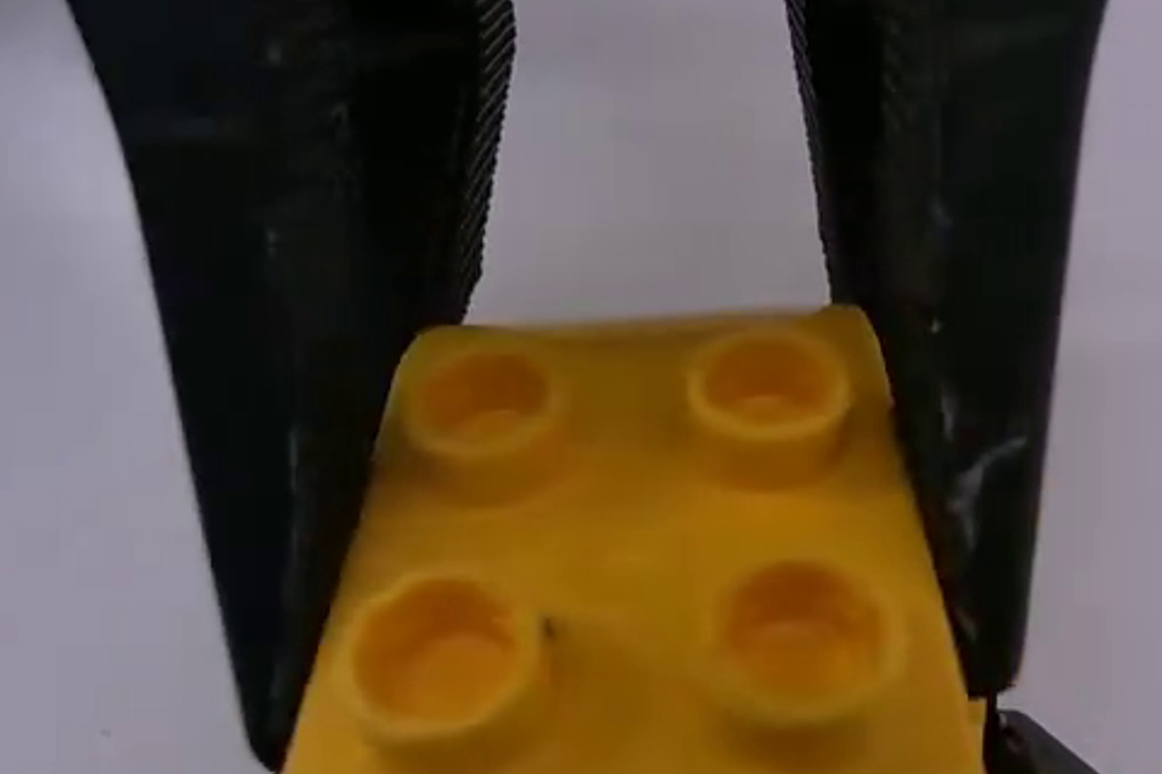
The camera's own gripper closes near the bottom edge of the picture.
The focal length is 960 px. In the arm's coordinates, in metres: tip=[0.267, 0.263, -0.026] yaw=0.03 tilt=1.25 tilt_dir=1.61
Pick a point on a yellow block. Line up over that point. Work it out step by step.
Yellow block: at (636, 738)
Where the gripper would land: (686, 772)
Offset right in the picture ≈ -0.001 m
Offset up in the picture ≈ -0.021 m, ignoring height (the point only appears above the landing spot because of the viewpoint)
Picture right, in the arm's axes = (cos(yaw), sin(yaw)) = (cos(0.03), sin(0.03)) = (1.000, 0.030)
Picture up, in the arm's axes = (-sin(yaw), cos(yaw)) = (-0.030, 1.000)
Move = offset right × picture right + offset up × picture up = -0.001 × (1.000, 0.030) + (-0.021) × (-0.030, 1.000) = (0.000, -0.021) m
New position = tip + move = (0.267, 0.263) + (0.000, -0.021) = (0.267, 0.242) m
Distance to move = √(0.000² + (-0.021)²) = 0.021 m
Lined up already (within 0.02 m)? 0.021 ≥ 0.02, so no
